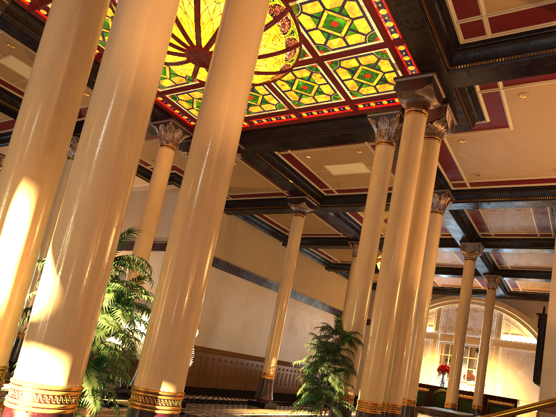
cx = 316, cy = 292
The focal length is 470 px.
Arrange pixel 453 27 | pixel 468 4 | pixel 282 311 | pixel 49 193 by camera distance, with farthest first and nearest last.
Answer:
pixel 282 311 → pixel 453 27 → pixel 468 4 → pixel 49 193

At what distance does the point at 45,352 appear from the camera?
2553 mm

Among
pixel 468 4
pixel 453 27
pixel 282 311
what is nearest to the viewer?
pixel 468 4

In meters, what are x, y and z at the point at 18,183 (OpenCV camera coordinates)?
(-1.98, -0.73, 3.14)

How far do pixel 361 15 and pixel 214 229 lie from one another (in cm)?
483

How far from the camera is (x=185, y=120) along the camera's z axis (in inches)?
418

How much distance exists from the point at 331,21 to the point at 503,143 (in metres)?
4.42

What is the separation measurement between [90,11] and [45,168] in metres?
1.22

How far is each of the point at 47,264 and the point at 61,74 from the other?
5.03 ft

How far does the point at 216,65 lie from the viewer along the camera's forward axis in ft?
11.9

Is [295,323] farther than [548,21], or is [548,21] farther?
[295,323]

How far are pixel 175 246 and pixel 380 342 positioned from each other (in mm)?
3977

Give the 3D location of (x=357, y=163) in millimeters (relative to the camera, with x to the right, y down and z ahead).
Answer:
(975, -3099, 11349)

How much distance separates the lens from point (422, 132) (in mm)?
7273

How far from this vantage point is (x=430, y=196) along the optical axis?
25.8 feet

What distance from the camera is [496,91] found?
25.7 ft

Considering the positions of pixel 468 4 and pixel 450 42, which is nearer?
pixel 468 4

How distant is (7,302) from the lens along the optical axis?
3.09m

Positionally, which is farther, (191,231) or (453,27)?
(453,27)

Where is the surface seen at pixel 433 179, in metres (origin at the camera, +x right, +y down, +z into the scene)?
(1.96, -1.90, 7.91)

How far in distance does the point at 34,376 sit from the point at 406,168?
5882 millimetres

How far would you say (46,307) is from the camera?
8.50ft

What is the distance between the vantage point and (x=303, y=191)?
13061 millimetres
